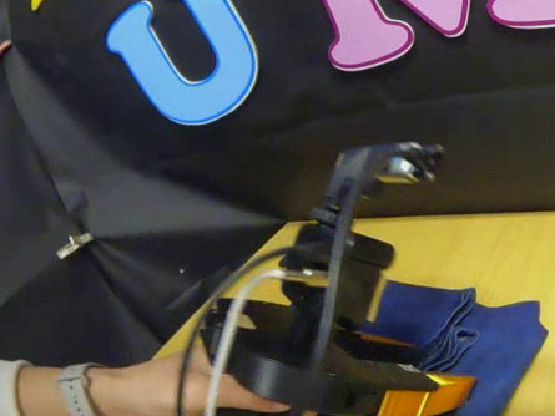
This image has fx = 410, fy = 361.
Operator: please estimate depth for the point at (314, 45)
Roughly is fine.
Robot: 50 centimeters.
Operator: please estimate depth for the point at (487, 75)
Roughly is fine.
Robot: 40 centimeters.
Operator: please estimate depth for the point at (202, 167)
Roughly is fine.
Robot: 84 centimeters.
Operator: please estimate depth for the point at (172, 241)
Roughly is fine.
Robot: 105 centimeters.
Operator: please estimate depth for the point at (525, 380)
Roughly is fine.
Robot: 30 centimeters.
Operator: please estimate depth for the point at (430, 16)
Roughly is fine.
Robot: 38 centimeters.
Operator: Distance of the point at (453, 171) from the lens? Roughly is fine.
Robot: 54 centimeters.
